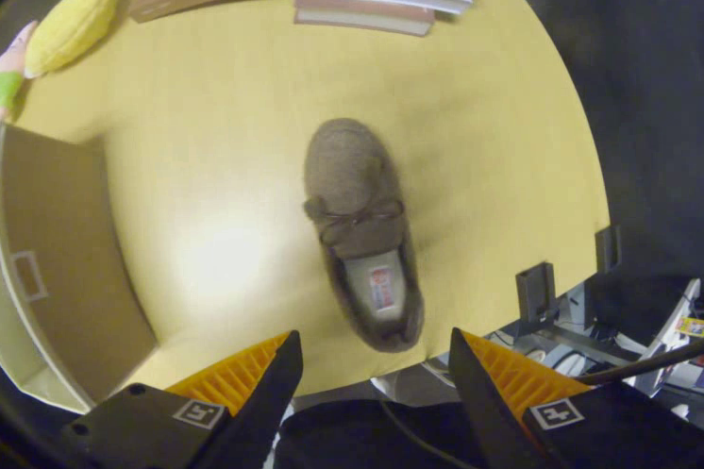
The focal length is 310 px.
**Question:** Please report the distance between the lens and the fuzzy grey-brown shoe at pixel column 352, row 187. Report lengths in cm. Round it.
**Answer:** 24

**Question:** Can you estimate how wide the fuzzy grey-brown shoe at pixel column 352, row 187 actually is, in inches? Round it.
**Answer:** 3

